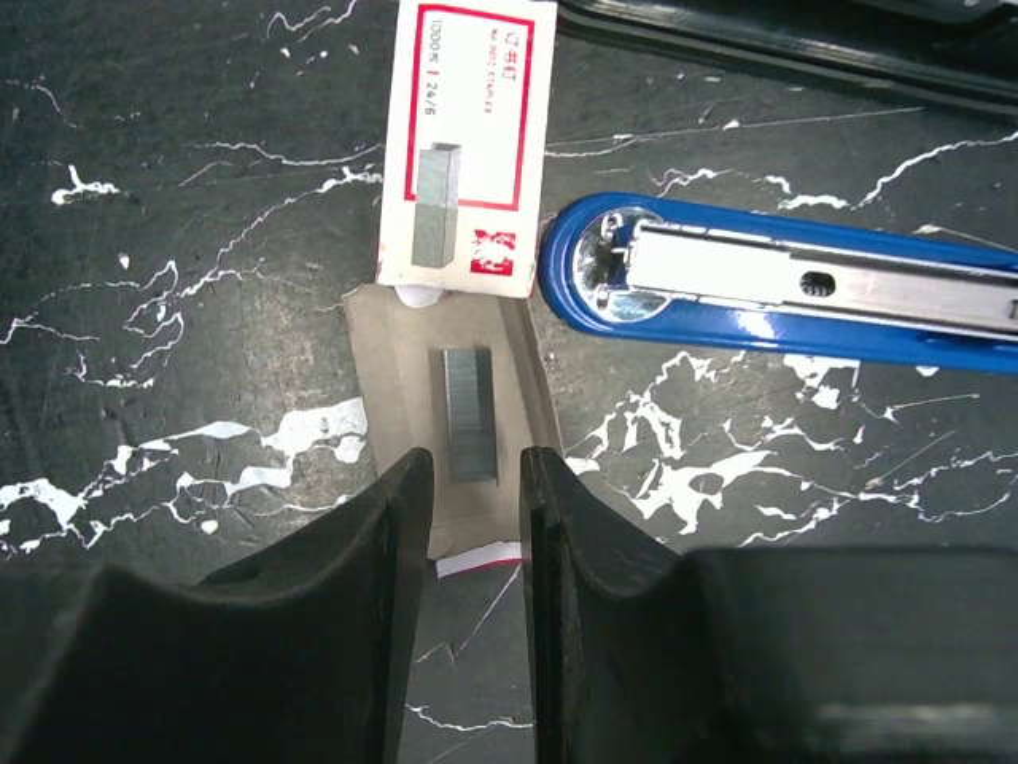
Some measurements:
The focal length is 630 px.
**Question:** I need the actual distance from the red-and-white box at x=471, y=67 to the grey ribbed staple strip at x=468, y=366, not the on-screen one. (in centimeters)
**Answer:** 7.1

